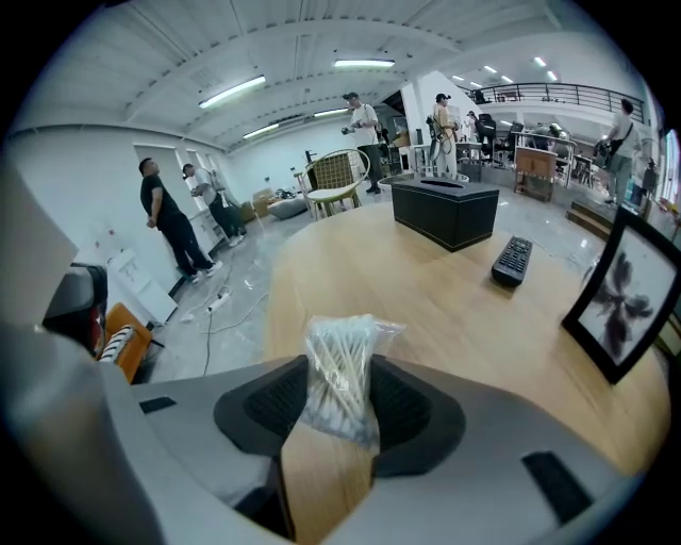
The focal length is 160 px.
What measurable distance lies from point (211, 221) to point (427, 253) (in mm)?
3417

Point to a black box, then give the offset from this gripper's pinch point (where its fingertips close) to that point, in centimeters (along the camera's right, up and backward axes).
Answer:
(446, 212), offset (18.2, 15.8, -12.2)

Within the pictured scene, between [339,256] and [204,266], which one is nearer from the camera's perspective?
[339,256]

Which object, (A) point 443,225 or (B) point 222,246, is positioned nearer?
(A) point 443,225

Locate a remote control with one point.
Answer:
(513, 261)

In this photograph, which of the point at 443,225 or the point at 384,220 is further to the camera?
the point at 384,220

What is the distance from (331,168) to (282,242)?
3.580 feet

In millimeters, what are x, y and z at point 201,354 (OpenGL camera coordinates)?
(-876, -501, -774)

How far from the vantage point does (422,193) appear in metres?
0.263

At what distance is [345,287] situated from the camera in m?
0.259

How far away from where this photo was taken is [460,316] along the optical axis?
0.169m

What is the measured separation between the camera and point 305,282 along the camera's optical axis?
11.60 inches

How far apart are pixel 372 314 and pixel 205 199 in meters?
3.162

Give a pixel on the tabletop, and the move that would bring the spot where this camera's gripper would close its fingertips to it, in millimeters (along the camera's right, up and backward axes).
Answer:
(426, 320), offset (111, -2, -73)

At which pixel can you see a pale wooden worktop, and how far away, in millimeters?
(404, 288), 227 millimeters

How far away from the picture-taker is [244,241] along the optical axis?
8.280 feet

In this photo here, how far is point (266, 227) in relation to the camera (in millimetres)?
2830

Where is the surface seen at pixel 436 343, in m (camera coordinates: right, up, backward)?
(0.106, -0.074, -0.154)

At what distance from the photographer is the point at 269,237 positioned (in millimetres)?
2185

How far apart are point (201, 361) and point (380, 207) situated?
1264 mm

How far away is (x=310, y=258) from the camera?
364mm
